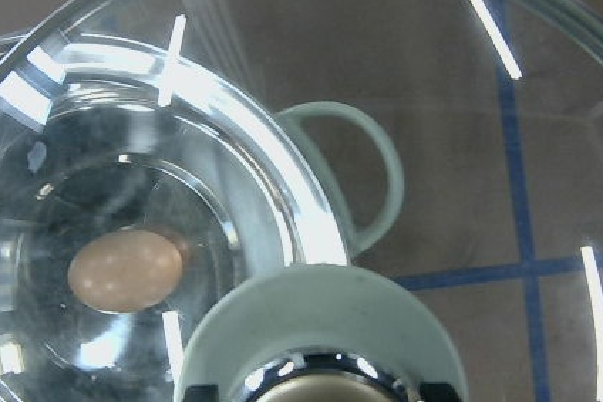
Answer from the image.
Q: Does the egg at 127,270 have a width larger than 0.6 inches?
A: yes
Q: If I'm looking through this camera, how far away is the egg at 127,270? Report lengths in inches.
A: 10.8
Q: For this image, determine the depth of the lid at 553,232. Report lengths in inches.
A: 16.1
